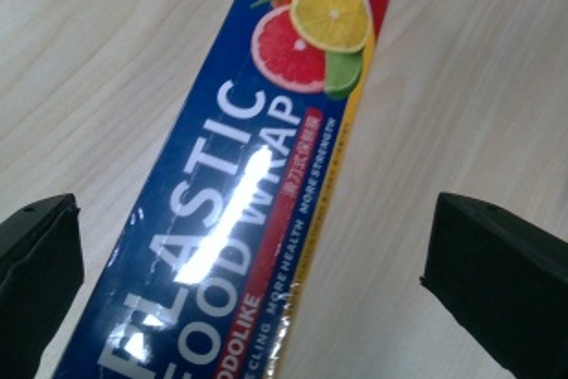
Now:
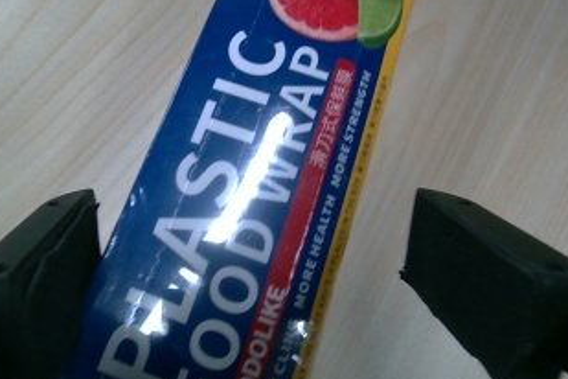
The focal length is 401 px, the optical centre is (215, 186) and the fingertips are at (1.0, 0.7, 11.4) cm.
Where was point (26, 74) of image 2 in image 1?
[33, 105]
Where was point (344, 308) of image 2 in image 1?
[314, 324]
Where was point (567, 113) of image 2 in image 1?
[506, 158]
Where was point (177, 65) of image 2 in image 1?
[171, 102]
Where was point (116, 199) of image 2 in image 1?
[115, 217]
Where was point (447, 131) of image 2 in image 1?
[405, 170]
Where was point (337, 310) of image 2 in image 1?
[306, 322]
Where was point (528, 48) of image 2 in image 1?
[473, 102]
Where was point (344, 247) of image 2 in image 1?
[309, 264]
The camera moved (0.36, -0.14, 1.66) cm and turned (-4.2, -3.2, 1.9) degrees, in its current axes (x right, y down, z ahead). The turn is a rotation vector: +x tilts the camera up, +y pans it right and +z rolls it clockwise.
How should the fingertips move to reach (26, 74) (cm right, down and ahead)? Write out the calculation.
In image 1: (33, 105)
Lens distortion: small
Without the rotation = (33, 105) rotated by (4.2, 3.2, -1.9) degrees = (54, 82)
Parallax in x = 54 − 26 = 28 px
Pixels from centre = 54 − 215 = -161 px
Depth = (focal length × move right − pixels from centre × move ahead) / parallax = (401 × 0.36 − (-161) × 1.66) / 28 = (144.36 − (-267.26)) / 28 = 411.62 / 28 = 14.7 cm
Right of the camera = (x − centre x) × depth / focal length = (26 − 215) × 14.7 / 401 = -6.9 cm
Down from the camera = (y − centre y) × depth / focal length = (74 − 186) × 14.7 / 401 = -4.1 cm
Offset = (right, down, depth) − fingertips = (-6.9, -4.1, 14.7) − (1.0, 0.7, 11.4) = (-7.9, -4.8, 3.3) cm
Between the fingers? no
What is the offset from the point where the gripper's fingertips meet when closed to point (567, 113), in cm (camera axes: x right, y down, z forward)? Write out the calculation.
In image 1: (506, 158)
Lens distortion: small
Without the rotation = (506, 158) rotated by (4.2, 3.2, -1.9) degrees = (543, 116)
Parallax in x = 543 − 567 = -24 px
Pixels from centre = 543 − 215 = 328 px
Depth = (focal length × move right − pixels from centre × move ahead) / parallax = (401 × 0.36 − 328 × 1.66) / (-24) = (144.36 − 544.48) / (-24) = -400.12 / (-24) = 16.7 cm
Right of the camera ≈ 14.8 cm
Down from the camera ≈ -3.1 cm
Offset = (right, down, depth) − fingertips = (14.8, -3.1, 16.7) − (1.0, 0.7, 11.4) = (13.8, -3.8, 5.3) cm
Between the fingers? no
